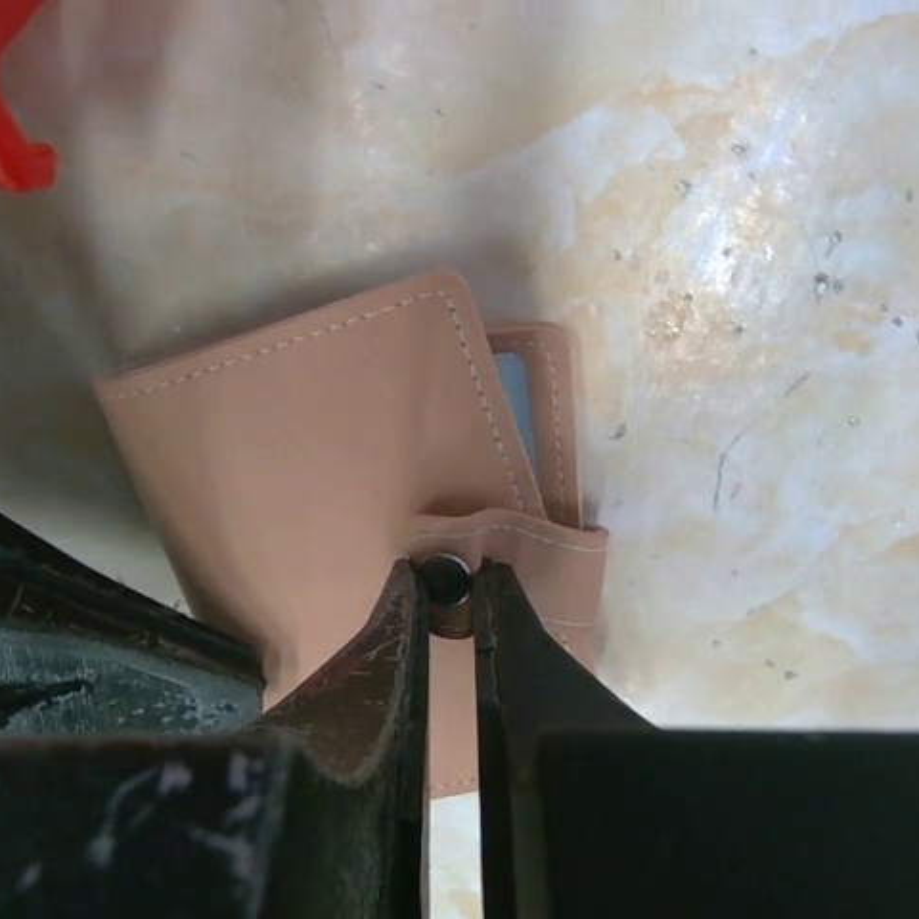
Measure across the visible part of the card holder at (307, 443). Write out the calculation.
Real span ≈ 7.8 cm
Opposite edges: (162, 532), (575, 458)
Span in pixels = √((575 - 162)² + (532 - 458)²) = 420 px
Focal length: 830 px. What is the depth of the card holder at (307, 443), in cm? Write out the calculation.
Distance = focal length · real span / span in pixels = 830 · 7.8 / 420 = 15.4 cm
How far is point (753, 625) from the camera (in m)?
0.17
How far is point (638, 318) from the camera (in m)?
0.14
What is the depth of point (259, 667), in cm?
16.3
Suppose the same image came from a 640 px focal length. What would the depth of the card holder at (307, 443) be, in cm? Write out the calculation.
Distance = focal length · real span / span in pixels = 640 · 7.8 / 420 = 11.9 cm
